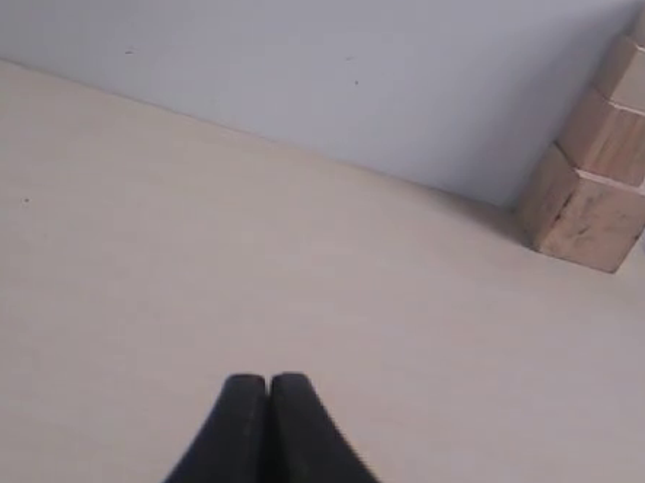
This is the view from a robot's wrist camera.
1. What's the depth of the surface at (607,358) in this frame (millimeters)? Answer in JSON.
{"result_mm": 546}
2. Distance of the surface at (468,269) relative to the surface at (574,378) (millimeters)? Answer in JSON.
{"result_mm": 118}
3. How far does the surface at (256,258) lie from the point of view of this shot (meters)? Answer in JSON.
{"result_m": 0.500}
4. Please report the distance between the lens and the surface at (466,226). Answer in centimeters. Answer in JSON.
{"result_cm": 65.4}
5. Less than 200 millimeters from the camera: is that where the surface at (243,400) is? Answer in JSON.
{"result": true}
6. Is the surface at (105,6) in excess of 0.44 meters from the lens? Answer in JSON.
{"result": true}
